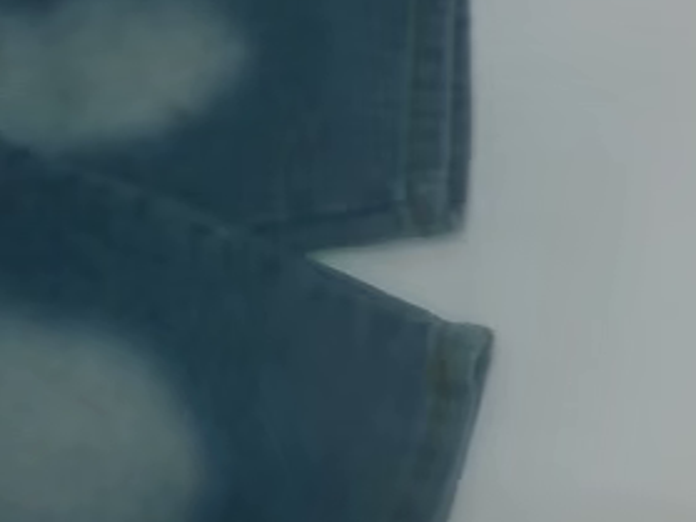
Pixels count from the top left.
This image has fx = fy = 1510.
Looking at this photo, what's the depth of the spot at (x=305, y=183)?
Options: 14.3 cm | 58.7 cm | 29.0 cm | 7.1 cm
58.7 cm
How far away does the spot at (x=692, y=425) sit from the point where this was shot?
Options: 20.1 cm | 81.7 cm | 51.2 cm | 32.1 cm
51.2 cm
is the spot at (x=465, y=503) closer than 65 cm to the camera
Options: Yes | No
Yes
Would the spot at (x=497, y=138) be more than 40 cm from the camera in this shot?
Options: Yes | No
Yes
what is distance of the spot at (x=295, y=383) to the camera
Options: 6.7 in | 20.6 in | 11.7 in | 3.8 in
20.6 in
